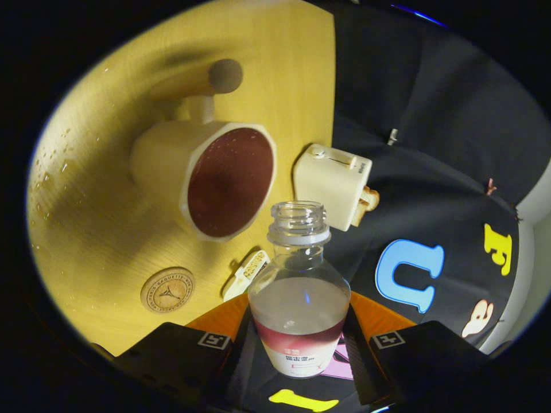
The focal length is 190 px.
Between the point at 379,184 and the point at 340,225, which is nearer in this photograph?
the point at 340,225

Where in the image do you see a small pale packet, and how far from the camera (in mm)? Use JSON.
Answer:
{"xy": [245, 274], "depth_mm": 365}

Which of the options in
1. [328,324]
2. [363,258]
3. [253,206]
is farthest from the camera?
[363,258]

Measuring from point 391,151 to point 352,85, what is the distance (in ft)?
1.570

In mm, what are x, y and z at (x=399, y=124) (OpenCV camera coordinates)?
(644, -527, 757)

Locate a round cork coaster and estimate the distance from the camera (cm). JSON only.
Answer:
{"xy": [167, 289], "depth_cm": 19.7}

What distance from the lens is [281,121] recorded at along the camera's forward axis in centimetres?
32.4

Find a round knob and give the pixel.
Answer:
[223,76]

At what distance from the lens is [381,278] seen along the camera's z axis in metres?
0.549

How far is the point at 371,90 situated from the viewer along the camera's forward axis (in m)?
0.694

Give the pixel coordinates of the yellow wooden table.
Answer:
(103,229)

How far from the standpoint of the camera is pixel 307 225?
8.5 cm

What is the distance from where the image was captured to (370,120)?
2.754 feet

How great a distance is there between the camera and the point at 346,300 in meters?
0.089

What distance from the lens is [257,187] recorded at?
14.4 centimetres

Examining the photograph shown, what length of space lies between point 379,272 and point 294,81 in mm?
713

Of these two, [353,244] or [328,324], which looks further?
[353,244]

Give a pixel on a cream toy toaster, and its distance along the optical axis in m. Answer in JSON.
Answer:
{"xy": [332, 184], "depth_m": 0.376}

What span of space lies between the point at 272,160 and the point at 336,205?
1.037 ft

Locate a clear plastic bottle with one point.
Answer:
(299, 287)

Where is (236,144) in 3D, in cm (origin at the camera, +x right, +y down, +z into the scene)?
(-2.9, -5.1, 12.6)

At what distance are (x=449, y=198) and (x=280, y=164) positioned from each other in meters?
0.924

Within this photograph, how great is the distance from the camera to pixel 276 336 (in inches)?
3.30
